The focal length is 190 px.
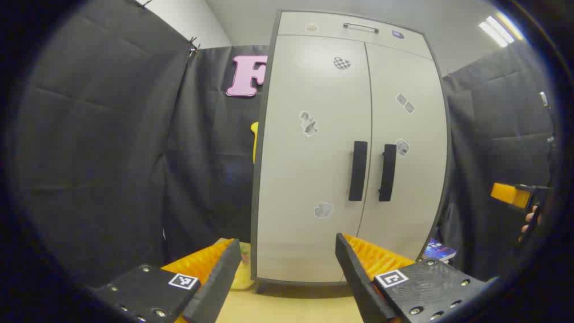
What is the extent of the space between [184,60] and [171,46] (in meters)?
0.173

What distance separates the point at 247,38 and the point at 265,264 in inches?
117.03

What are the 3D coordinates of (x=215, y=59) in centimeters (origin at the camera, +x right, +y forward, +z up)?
(-47.8, 95.9, 75.7)

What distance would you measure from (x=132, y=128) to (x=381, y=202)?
104.5 centimetres

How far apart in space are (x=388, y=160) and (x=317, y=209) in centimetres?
21.0

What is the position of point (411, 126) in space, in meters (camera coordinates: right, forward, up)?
(0.328, 0.391, 0.097)

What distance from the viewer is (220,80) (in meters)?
0.952

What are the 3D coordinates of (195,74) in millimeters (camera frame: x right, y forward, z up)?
(-593, 944, 629)

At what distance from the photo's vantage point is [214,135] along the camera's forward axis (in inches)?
37.17

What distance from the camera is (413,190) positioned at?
39.5 cm

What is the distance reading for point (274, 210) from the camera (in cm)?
42.5

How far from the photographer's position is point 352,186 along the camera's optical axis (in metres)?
0.378

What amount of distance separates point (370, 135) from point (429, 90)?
275mm

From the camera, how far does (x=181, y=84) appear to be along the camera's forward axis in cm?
92.6

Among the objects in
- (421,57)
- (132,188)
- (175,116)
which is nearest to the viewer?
(421,57)

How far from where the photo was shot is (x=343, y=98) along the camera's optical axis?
1.319ft

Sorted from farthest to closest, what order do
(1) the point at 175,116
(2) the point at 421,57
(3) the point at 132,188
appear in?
(1) the point at 175,116 > (3) the point at 132,188 > (2) the point at 421,57

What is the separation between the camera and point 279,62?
1.346 ft

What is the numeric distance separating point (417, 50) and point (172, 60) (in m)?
1.273

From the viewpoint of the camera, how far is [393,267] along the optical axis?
0.081m

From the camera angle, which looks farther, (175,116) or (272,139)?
(175,116)

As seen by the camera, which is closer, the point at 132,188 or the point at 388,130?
the point at 388,130

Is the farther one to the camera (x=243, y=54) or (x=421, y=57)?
(x=243, y=54)
